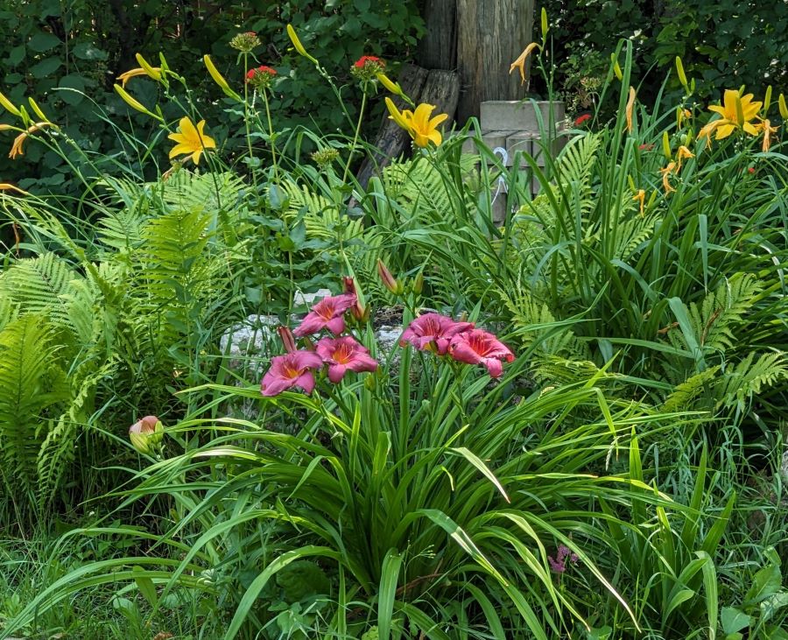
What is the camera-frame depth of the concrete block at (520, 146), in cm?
424.2
